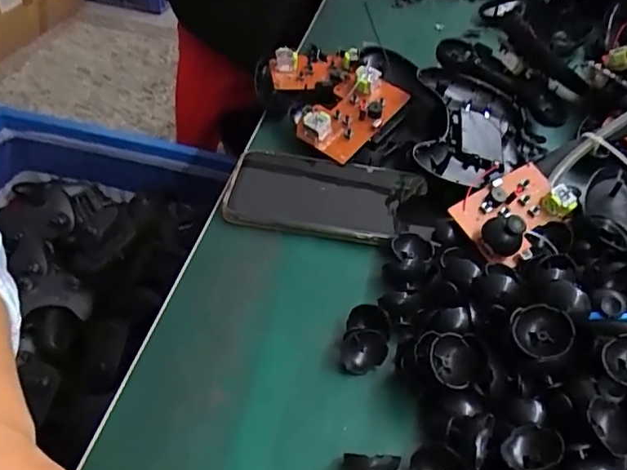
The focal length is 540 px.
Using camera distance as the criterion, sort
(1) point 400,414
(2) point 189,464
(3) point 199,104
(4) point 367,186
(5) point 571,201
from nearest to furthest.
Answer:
(2) point 189,464, (1) point 400,414, (5) point 571,201, (4) point 367,186, (3) point 199,104

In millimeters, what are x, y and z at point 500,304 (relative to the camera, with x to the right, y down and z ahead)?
(106, 40, 302)

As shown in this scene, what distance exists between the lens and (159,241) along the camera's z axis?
0.93 metres

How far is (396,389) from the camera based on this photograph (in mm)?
299

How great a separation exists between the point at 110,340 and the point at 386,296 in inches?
23.61

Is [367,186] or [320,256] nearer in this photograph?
[320,256]

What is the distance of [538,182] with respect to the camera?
15.41 inches

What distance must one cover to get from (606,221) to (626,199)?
0.130ft

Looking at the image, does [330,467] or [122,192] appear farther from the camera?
[122,192]

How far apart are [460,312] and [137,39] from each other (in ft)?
8.12

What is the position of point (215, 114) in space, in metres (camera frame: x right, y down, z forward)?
(-0.224, -0.275, 1.253)

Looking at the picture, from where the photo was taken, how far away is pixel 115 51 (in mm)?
2389

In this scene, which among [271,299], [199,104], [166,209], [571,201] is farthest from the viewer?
[199,104]

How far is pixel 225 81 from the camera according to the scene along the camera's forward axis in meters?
1.15

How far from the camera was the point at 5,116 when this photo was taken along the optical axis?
40.28 inches

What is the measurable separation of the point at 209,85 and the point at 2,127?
415 mm

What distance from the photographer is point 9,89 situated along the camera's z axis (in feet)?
6.61

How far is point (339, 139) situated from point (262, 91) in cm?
9.7

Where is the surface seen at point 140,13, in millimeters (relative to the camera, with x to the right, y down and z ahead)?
(-830, -1061, 2649)

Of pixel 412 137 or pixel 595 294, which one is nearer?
pixel 595 294

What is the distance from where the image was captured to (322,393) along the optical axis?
297 mm

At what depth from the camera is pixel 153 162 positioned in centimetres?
105.6

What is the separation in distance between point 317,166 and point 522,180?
0.15 metres
